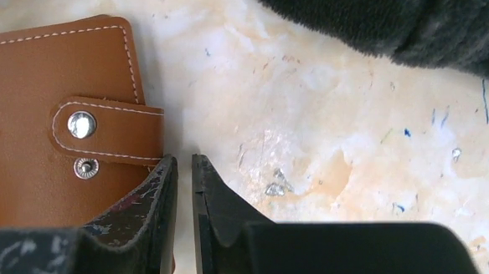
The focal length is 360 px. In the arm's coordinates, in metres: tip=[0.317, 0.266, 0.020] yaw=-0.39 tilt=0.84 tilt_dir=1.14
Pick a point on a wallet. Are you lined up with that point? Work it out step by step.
Wallet: at (52, 127)
Where the gripper would land, going straight down: (184, 159)
Offset right in the image ≈ -0.048 m
Offset up in the image ≈ 0.015 m
Image right, in the arm's axes = (cos(yaw), sin(yaw)) = (cos(-0.39), sin(-0.39)) = (0.925, -0.380)
Image up, in the arm's axes = (-sin(yaw), cos(yaw)) = (0.380, 0.925)
Move = offset right * image right + offset up * image up = -0.048 * (0.925, -0.380) + 0.015 * (0.380, 0.925) = (-0.039, 0.032) m
Target = tip + move = (0.317, 0.266) + (-0.039, 0.032) = (0.278, 0.298) m
Distance to move = sqrt((-0.039)^2 + 0.032^2) = 0.050 m
Lined up (within 0.02 m)? 0.050 >= 0.02, so no
